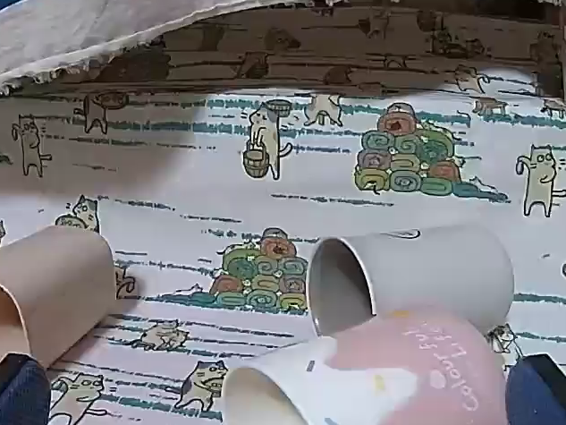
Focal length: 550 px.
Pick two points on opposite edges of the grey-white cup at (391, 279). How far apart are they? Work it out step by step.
Real span ≈ 13.1 cm
Edge pixels: (306, 281), (513, 278)
Apparent span = √((513 − 306)² + (281 − 278)²) = 207 px
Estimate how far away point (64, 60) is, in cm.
29.3
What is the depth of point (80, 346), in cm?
33.2
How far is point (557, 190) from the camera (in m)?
0.36
